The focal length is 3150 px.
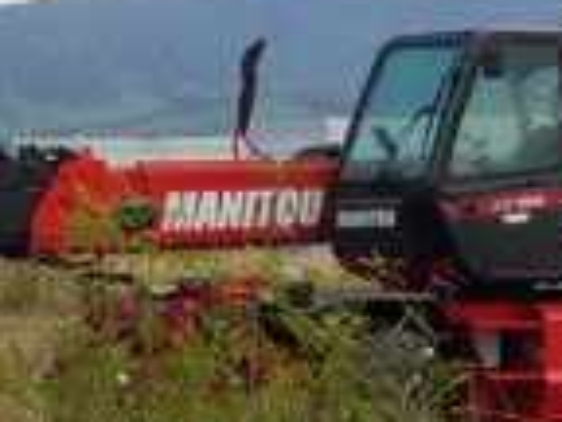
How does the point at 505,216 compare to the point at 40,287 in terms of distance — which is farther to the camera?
the point at 505,216

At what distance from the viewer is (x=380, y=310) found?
40.3 feet

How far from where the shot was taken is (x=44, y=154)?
11948mm

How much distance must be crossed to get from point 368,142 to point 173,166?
0.88m

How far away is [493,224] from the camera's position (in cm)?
1247

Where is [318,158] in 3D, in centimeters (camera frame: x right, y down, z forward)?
(16, -22, 1334)

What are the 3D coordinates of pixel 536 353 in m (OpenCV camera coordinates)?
(1.02, 0.57, 12.57)

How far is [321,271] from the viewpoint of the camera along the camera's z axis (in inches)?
487

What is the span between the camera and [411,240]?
12.4 meters

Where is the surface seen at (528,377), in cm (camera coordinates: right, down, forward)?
(99, 66, 1256)

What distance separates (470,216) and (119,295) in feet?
16.9

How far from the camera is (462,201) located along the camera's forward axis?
40.7ft

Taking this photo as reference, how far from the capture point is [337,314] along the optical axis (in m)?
7.31

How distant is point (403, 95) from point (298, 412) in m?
6.23

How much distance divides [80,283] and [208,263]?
462cm

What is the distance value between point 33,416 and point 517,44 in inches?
235

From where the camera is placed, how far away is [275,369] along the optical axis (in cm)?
681

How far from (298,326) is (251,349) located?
156 millimetres

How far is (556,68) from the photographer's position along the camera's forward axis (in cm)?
1265

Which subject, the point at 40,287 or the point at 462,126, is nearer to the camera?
the point at 40,287
